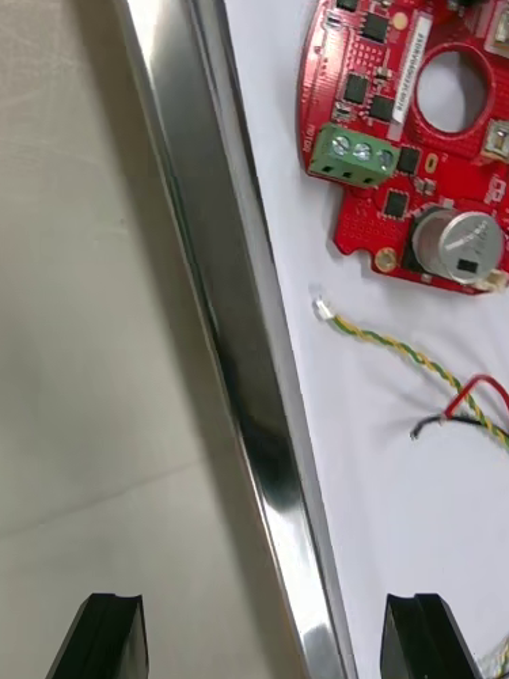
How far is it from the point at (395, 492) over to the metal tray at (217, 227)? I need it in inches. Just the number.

4.0

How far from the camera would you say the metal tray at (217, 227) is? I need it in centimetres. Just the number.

11.8

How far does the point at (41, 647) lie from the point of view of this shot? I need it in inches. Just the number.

5.6

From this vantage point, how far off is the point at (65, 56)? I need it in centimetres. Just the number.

10.7

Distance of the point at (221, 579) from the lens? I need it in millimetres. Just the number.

155

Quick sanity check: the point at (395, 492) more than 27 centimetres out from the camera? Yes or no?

No

